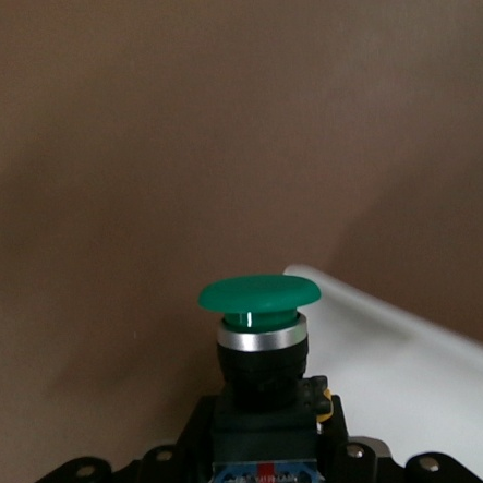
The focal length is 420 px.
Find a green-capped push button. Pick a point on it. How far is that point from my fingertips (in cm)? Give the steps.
Where the fingertips would meet: pixel (269, 416), depth ≈ 16.4 cm
Green-capped push button: pixel (262, 302), depth ≈ 12.6 cm
Ahead = object depth - fingertip depth = 12.6 - 16.4 = -3.8 cm
Right of the fingertips ≈ 0.0 cm
Down from the fingertips ≈ -4.8 cm
Straight-line distance = sqrt(ahead^2 + right^2 + down^2) = sqrt((-3.8)^2 + 0.0^2 + (-4.8)^2) = 6.1 cm
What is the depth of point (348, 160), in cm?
28.9
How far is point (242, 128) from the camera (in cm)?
28.6
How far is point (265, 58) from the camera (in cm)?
28.0
